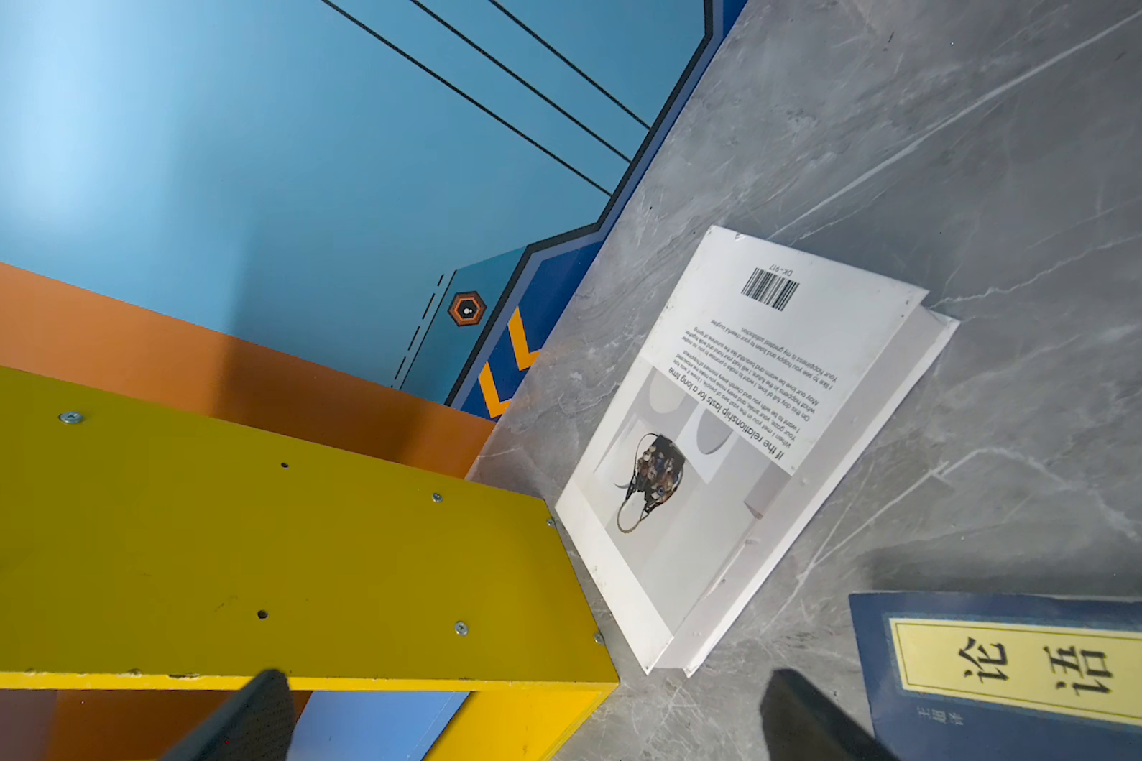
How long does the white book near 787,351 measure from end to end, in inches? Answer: 10.2
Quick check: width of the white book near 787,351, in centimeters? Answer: 16.6
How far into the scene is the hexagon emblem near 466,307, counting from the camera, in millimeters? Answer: 595
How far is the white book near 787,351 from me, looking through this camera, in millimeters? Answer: 293
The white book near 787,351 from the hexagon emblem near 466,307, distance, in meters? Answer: 0.390
